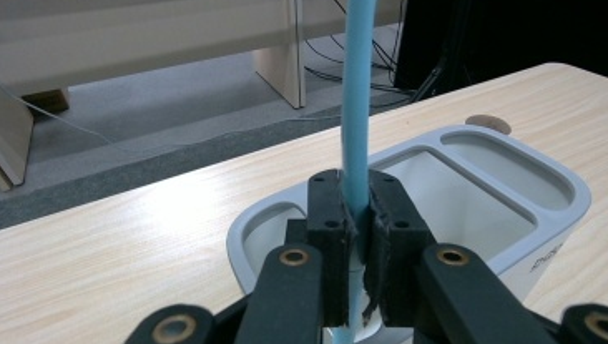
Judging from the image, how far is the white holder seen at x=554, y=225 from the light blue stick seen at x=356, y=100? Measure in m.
0.103 meters.
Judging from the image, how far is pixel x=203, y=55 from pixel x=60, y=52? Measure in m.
0.480 meters.
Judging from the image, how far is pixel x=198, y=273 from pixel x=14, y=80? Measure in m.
1.390 meters.
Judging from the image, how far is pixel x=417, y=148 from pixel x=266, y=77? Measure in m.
1.975 meters.
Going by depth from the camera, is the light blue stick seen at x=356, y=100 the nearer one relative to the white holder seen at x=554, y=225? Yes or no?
Yes.
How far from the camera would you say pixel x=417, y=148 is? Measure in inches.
7.1 inches.
